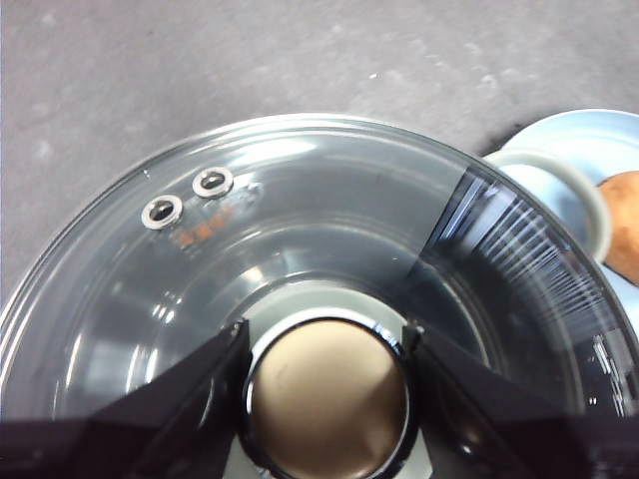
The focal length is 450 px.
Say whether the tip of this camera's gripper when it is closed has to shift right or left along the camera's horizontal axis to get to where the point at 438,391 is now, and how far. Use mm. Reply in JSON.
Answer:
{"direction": "right", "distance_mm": 25}

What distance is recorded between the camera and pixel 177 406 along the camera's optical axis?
8.4 cm

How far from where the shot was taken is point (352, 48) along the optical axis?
388 mm

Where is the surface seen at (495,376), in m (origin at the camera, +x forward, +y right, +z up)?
(0.094, 0.035, -0.028)

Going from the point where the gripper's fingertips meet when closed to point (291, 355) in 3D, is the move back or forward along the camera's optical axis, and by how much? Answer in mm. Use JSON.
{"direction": "back", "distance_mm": 27}

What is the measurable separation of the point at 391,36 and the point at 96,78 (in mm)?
250

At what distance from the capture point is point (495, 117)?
36.8 cm

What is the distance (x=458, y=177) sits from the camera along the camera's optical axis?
0.619 ft

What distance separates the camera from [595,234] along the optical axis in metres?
0.21

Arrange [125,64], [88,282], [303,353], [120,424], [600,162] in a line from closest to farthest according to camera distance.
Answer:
[120,424] < [303,353] < [88,282] < [600,162] < [125,64]

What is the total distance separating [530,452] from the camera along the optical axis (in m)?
0.07

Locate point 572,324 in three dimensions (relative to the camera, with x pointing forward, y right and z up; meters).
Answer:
(0.175, 0.094, -0.033)

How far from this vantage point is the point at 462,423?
0.291ft

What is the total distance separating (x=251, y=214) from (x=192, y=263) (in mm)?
33

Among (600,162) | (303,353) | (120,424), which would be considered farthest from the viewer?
(600,162)

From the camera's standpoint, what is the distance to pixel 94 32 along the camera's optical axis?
0.39 metres

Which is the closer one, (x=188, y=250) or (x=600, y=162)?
(x=188, y=250)

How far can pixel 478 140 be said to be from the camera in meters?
0.36

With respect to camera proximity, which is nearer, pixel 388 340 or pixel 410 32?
pixel 388 340

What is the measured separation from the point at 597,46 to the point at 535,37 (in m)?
0.05

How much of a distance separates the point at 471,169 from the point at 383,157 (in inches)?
1.44

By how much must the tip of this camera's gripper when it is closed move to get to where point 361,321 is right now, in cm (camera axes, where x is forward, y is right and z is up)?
(-2.5, 0.8, 0.7)

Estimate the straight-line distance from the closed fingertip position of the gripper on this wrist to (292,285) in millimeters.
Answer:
66

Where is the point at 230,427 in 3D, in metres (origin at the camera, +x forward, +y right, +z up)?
(0.110, -0.023, -0.045)

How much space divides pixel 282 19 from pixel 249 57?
48 mm

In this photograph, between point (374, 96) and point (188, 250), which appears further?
point (374, 96)

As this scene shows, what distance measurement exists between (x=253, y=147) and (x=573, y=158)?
0.878 feet
